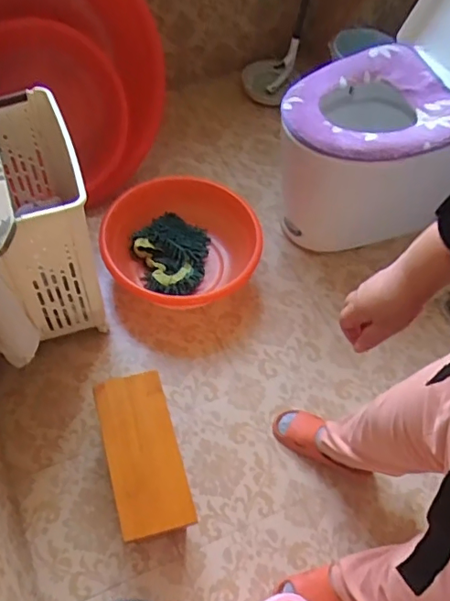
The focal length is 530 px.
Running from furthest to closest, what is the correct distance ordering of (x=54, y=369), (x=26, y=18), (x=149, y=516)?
(x=26, y=18) → (x=54, y=369) → (x=149, y=516)

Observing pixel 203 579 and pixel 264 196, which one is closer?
pixel 203 579

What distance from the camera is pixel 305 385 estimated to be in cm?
139.2

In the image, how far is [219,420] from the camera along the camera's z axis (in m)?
1.303

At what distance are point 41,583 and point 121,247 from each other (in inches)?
33.88

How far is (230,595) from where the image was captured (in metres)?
1.097

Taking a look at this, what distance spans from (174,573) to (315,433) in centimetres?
44.8

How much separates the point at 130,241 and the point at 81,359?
36.6 centimetres

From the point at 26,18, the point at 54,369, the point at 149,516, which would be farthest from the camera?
the point at 26,18

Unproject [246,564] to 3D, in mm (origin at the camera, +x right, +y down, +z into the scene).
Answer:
(46, 575, 1133)

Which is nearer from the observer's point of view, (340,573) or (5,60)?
(340,573)

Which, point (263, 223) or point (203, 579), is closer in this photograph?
point (203, 579)

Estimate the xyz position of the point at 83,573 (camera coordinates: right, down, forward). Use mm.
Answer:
(-304, 589, 1094)

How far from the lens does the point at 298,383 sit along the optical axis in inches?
54.74

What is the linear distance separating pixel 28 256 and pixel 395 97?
1.092m

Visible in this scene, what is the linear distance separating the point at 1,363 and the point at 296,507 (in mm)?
797

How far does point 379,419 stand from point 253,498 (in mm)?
480

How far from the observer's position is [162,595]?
108.3cm

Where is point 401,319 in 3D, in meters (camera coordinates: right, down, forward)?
(0.177, 0.020, 0.550)

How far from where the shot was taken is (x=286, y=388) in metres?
1.377

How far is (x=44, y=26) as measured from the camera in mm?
1487

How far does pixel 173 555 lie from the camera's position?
112.3 centimetres

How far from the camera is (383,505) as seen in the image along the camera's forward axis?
1225mm
